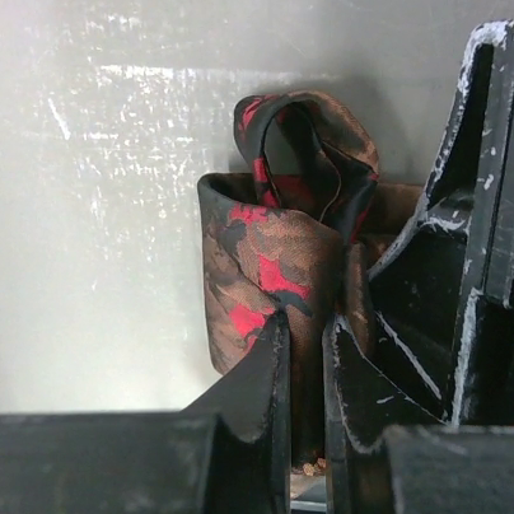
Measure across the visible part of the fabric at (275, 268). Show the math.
Physical size: about 5.2 cm
Opposite edges: (202, 246), (367, 297)
Size in the image = sqrt((367 - 202)^2 + (297 - 246)^2) = 173 px
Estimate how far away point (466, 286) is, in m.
0.10
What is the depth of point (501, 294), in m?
0.09
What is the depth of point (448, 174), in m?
0.10
